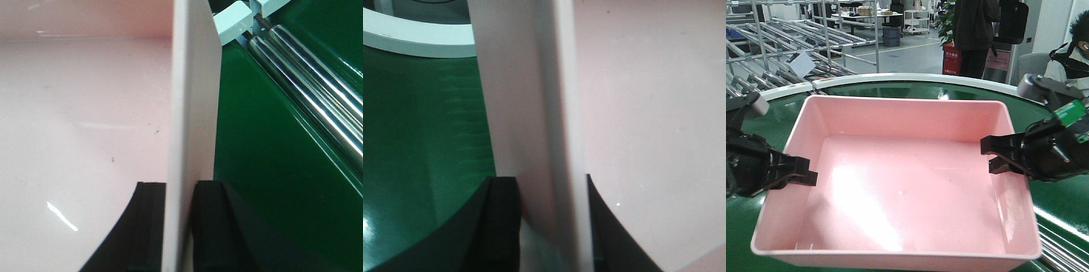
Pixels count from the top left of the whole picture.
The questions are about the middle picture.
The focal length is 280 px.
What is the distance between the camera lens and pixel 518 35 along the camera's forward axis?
95 millimetres

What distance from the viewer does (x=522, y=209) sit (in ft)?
0.337

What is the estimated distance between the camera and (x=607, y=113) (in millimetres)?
192

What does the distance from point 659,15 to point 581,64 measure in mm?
82

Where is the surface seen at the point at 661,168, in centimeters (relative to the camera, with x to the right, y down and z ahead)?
(9.6, 3.4, 22.0)

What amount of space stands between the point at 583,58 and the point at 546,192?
11.7 cm

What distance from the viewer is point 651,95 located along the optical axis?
0.213 meters

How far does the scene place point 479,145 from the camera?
1.253 ft

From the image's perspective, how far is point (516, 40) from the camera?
9.8 cm

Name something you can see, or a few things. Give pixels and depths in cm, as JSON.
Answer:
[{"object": "pink wall", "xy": [534, 113], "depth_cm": 9.3}]

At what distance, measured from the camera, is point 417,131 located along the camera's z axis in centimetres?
37.3

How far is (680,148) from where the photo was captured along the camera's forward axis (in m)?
0.230

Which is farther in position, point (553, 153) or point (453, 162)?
point (453, 162)

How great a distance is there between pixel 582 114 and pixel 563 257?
0.116m

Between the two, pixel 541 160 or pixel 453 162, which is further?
pixel 453 162

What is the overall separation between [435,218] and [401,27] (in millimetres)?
255

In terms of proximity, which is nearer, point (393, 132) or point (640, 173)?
point (640, 173)

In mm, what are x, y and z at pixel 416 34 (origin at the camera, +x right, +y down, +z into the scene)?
(-165, -124, 382)
